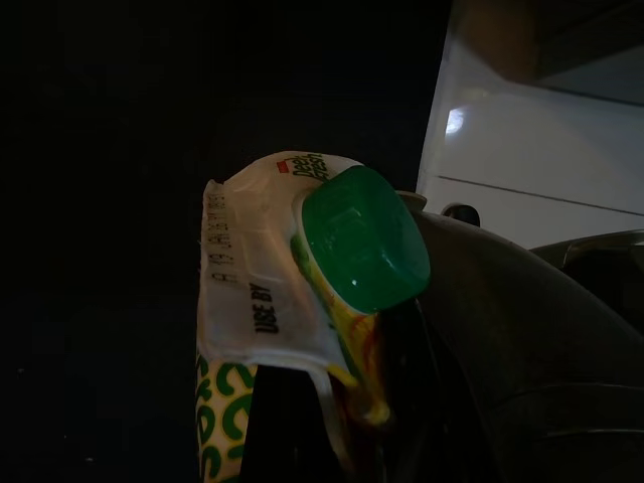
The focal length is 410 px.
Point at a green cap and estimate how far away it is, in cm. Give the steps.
Position in the image: (359, 240)
Endpoints: (330, 180), (400, 303)
Span in the image = sqrt((400 - 330)^2 + (303 - 180)^2) = 142 px
Physical span ≈ 2.5 cm
Distance from the camera = focal length * physical span / span in the image = 410 * 2.5 / 142 = 7.2 cm
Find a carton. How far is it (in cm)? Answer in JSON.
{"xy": [273, 303], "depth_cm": 6.7}
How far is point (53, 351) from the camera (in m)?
0.438
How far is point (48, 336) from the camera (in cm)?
43.5
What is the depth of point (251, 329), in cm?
6.4
